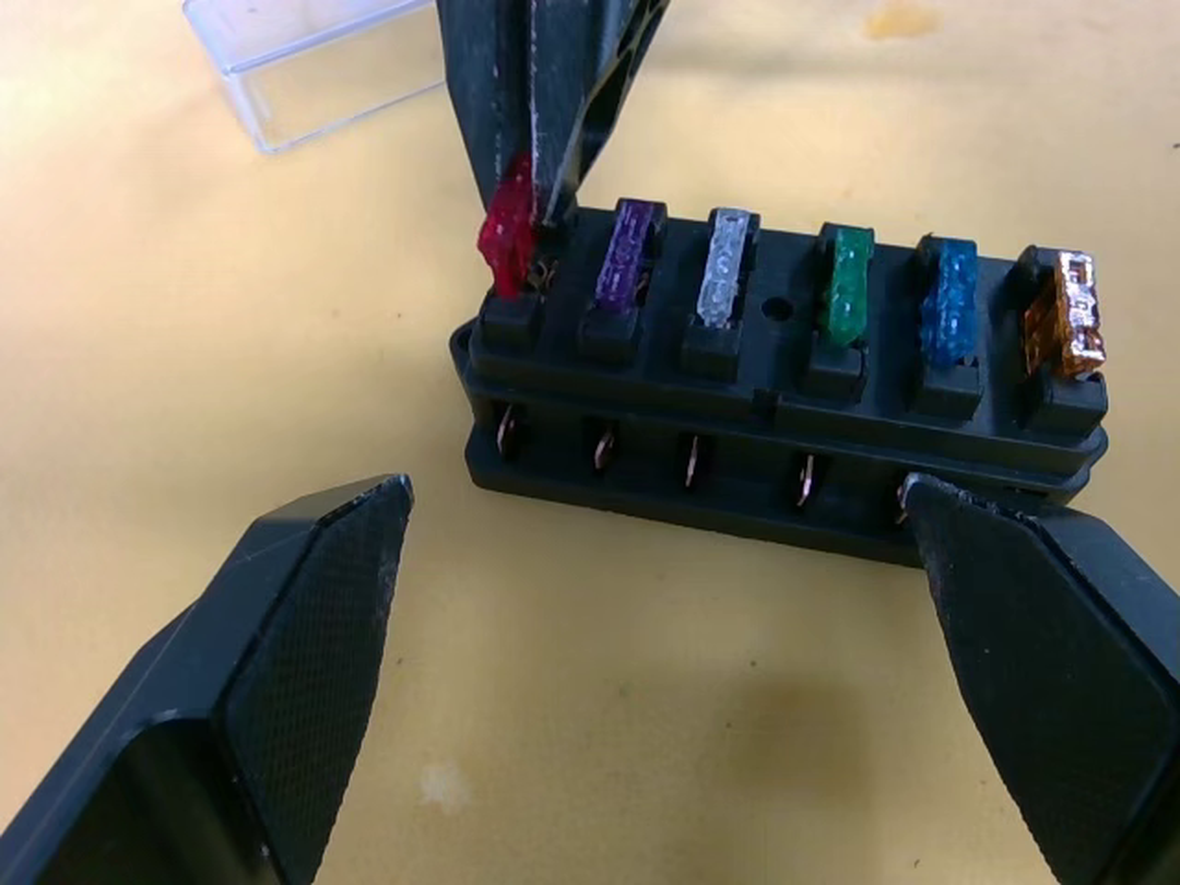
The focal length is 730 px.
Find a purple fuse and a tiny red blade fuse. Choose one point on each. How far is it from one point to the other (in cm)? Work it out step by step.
Purple fuse: at (629, 259), depth ≈ 10.8 cm
Tiny red blade fuse: at (506, 244), depth ≈ 10.3 cm
Difference in the image plane ≈ 1.8 cm
Depth difference = 10.8 - 10.3 = 0.5 cm
Straight-line distance = √(difference in the image plane² + depth difference²) = √(1.8² + 0.5²) = 1.9 cm
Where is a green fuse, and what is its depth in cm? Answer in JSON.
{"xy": [845, 295], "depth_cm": 10.4}
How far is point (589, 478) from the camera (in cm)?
12.1
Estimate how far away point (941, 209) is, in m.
0.161
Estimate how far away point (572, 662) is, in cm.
11.6
